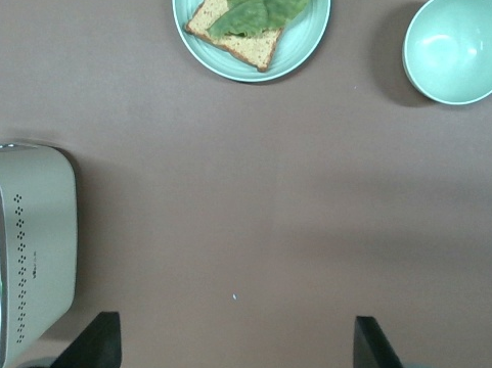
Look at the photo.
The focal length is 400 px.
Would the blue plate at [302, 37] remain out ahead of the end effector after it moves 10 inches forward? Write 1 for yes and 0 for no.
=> 1
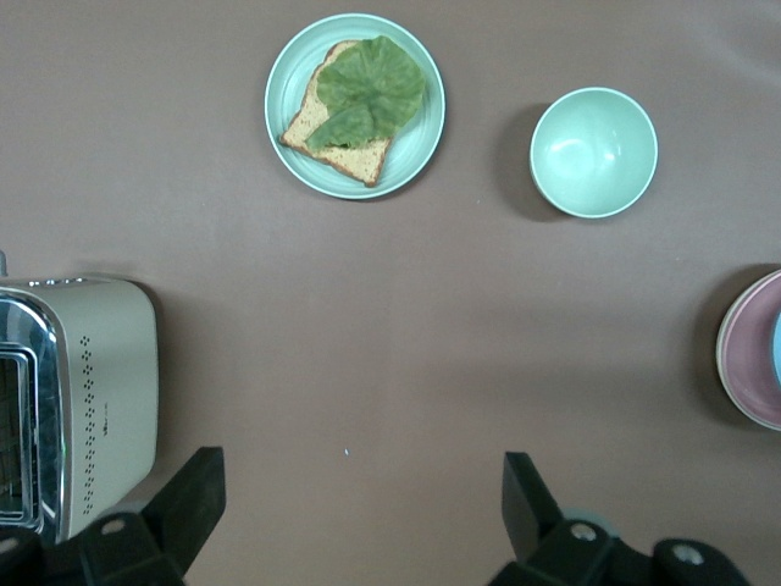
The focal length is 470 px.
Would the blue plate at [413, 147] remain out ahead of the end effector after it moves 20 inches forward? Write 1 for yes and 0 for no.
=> 0
